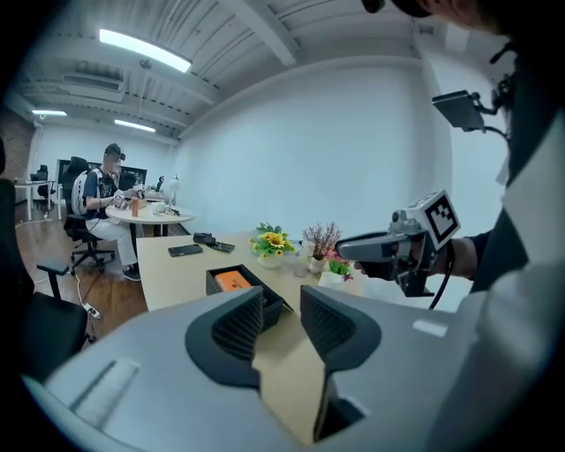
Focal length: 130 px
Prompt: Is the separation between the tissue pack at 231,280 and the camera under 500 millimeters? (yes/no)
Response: Yes

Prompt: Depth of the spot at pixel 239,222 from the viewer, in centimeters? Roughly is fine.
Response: About 160 centimeters

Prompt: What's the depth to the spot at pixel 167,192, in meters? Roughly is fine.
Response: About 3.50 meters

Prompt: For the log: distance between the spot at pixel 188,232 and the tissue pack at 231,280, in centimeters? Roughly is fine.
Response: About 289 centimeters

